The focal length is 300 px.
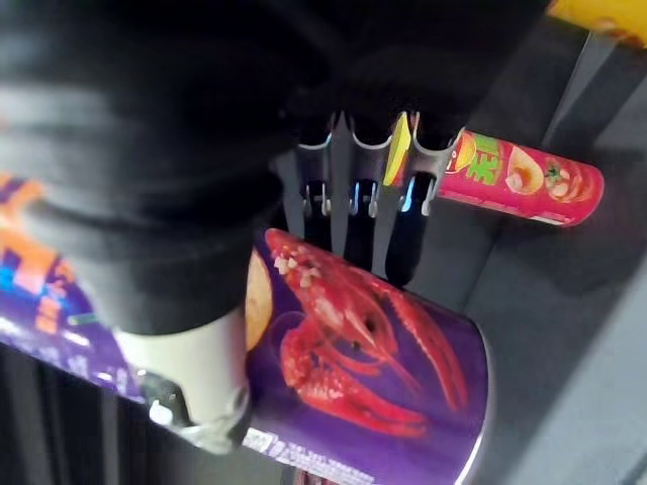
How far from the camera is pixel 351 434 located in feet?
0.302

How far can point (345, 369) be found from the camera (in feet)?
0.310

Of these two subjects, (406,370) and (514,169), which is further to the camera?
(514,169)

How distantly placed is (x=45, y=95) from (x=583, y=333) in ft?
1.287

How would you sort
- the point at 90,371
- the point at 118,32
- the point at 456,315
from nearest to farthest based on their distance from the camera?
the point at 118,32
the point at 90,371
the point at 456,315

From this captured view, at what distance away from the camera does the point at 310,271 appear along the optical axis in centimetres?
10.3

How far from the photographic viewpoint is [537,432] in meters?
0.314

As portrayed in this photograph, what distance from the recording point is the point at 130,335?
6.2 centimetres

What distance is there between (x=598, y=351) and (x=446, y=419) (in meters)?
0.278

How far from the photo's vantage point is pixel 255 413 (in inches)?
3.54

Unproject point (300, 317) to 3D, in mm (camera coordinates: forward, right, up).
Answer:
(96, -5, -20)

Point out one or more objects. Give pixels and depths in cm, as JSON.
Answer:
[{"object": "purple can", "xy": [363, 376], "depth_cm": 9.5}, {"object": "pink can", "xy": [529, 179], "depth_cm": 29.5}]

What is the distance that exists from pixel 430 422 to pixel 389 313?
0.113ft

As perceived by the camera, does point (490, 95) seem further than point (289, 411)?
Yes

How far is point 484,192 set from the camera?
0.960ft

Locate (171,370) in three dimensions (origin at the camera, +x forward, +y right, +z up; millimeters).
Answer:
(67, -31, -25)

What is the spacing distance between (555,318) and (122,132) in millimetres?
402

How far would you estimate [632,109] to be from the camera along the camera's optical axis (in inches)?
11.27
